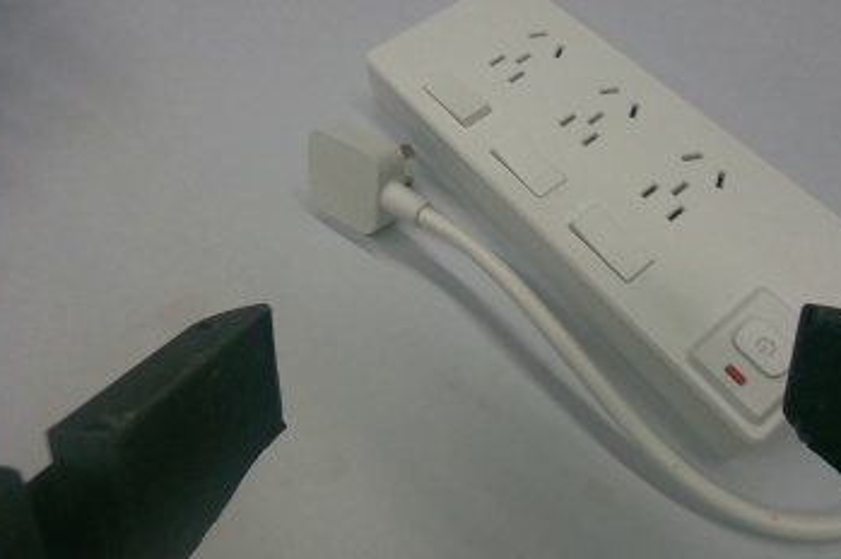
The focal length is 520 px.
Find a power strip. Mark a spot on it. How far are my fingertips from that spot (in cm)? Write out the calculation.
Where the fingertips would meet: pixel (522, 329), depth: about 11.2 cm
Power strip: pixel (685, 246), depth: about 17.9 cm
Ahead = object depth - fingertip depth = 17.9 - 11.2 = 6.7 cm
Right of the fingertips: about 6.2 cm
Down from the fingertips: about -2.3 cm
Straight-line distance = sqrt(ahead^2 + right^2 + down^2) = sqrt(6.7^2 + 6.2^2 + (-2.3)^2) = 9.4 cm
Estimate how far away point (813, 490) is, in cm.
16.8
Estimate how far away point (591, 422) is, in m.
0.181
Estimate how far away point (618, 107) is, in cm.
20.6
